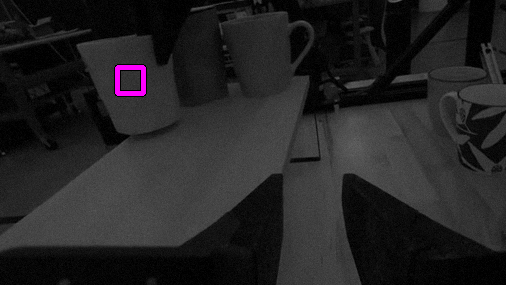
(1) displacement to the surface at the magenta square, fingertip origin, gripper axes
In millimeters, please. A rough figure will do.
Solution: The gripper-frame move from the fingertips to the surface at the magenta square is 167mm to the left, 4mm up and 205mm forward.
